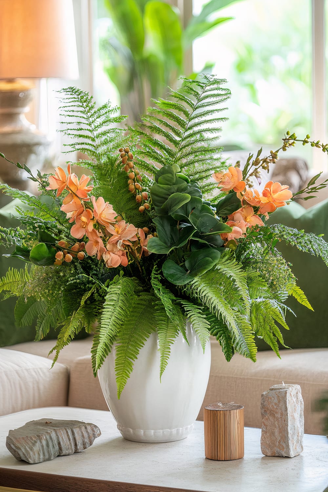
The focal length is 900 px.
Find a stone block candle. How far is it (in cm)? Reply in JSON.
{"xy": [282, 420], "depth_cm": 171.3}
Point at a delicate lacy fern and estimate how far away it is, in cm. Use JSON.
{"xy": [185, 130], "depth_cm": 186.4}
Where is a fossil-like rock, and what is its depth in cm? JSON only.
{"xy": [50, 439], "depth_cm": 174.1}
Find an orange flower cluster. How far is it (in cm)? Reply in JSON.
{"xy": [98, 222], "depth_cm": 173.5}
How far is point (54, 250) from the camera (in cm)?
173.2
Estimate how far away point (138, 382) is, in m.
1.758
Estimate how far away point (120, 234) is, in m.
1.720
